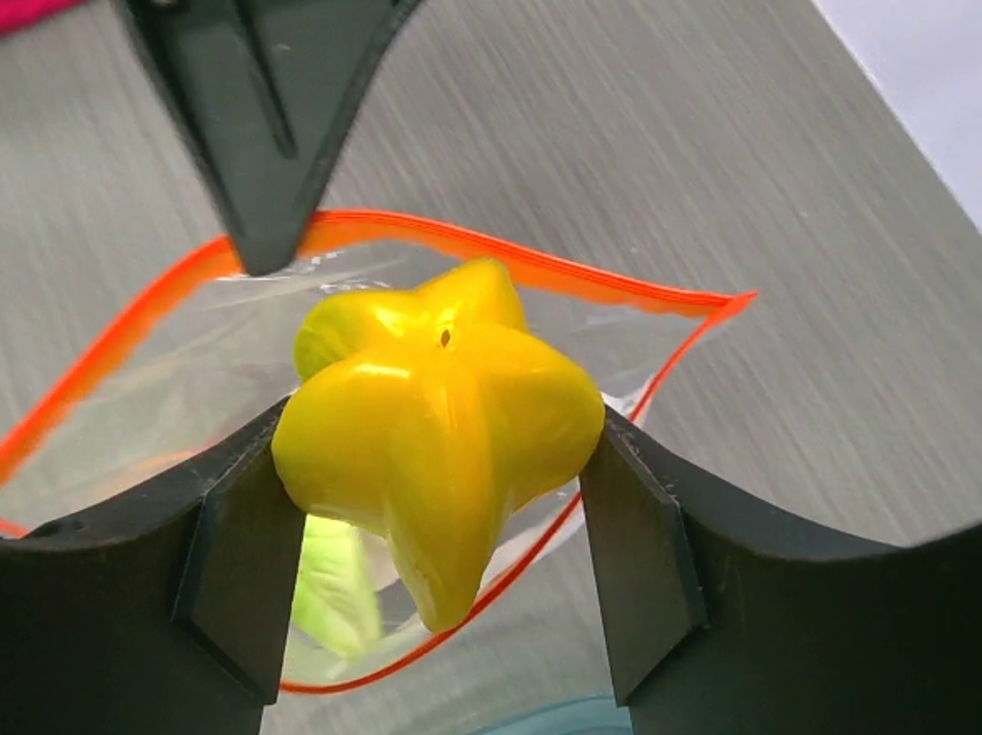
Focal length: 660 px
| the yellow starfruit distance from viewpoint | 9.9 cm |
